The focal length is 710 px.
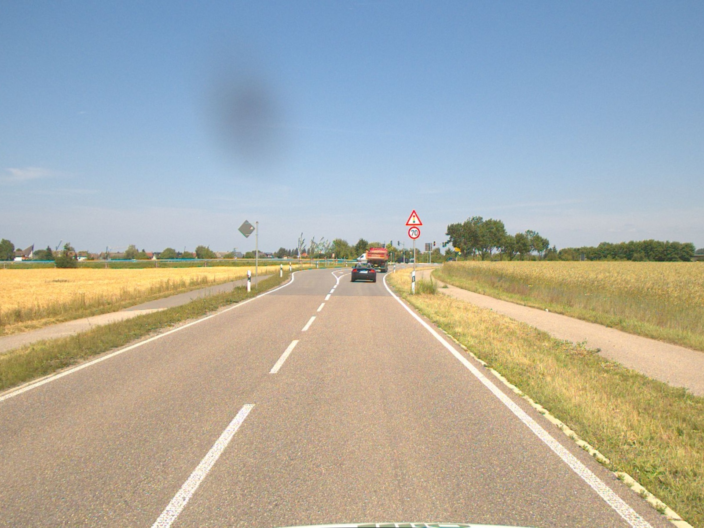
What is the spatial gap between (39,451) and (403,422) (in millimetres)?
3122

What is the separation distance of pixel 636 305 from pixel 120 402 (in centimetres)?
1998

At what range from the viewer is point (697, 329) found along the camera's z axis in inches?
757

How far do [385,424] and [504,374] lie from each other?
3617 millimetres

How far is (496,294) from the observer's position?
36.9 metres

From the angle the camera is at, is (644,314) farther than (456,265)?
No

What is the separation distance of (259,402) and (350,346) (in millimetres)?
4817

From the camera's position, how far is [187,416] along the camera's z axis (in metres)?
7.09

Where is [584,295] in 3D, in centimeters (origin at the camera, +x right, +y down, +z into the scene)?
(958, 123, 2896)

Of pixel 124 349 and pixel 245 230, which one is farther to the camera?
pixel 245 230

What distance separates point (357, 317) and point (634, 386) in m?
9.91

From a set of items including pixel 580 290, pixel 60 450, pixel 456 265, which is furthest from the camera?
pixel 456 265

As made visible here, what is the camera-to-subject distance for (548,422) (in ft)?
22.3

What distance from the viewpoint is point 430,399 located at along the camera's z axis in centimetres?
788

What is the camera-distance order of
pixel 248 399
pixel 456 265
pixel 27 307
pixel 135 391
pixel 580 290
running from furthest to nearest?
pixel 456 265 → pixel 580 290 → pixel 27 307 → pixel 135 391 → pixel 248 399

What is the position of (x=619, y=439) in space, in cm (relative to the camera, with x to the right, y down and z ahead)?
(233, 146, 612)

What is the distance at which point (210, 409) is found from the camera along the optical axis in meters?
7.26

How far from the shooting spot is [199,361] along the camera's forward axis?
10722 millimetres

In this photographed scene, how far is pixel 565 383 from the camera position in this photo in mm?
8721

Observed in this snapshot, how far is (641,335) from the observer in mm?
18078

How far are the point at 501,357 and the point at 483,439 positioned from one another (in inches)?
204

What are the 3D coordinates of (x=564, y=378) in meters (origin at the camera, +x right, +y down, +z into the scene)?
(2.86, 1.47, 9.50)
